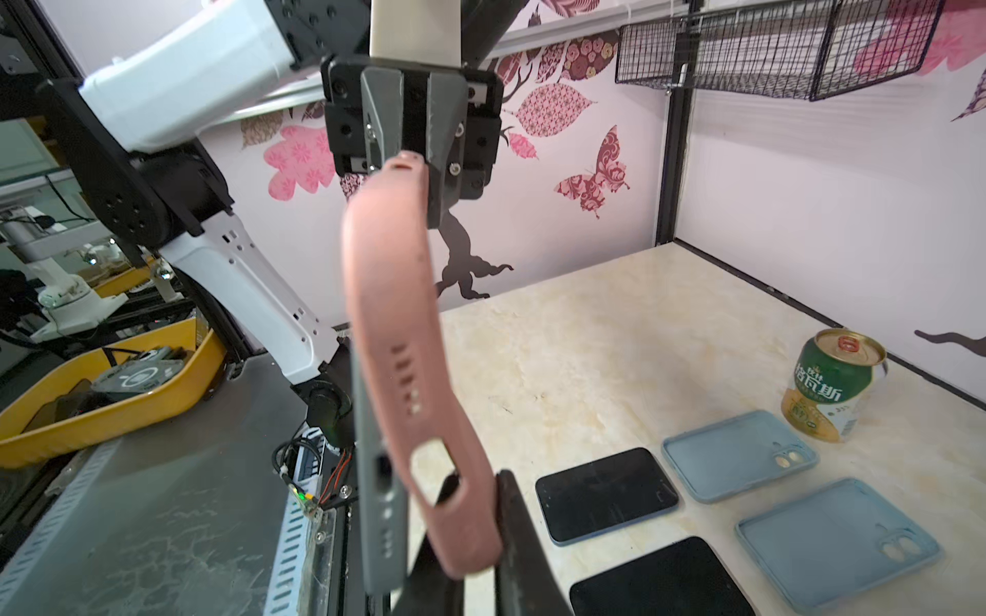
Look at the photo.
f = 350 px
Query: How far does the TCP still need to travel forward to reach the level of the phone at <597, 497>?
Result: 0.188 m.
Query: The blue case at <727, 456> closer than 0.3 m to the fingertips?
Result: No.
Query: Work out whether, in its camera frame, the gripper shifts up or down to point straight at the phone at <597, 497>.
Result: Down.
Query: How far must the arm move sideways so the gripper is aligned with the phone at <597, 497>?
Result: Right: 0.138 m.
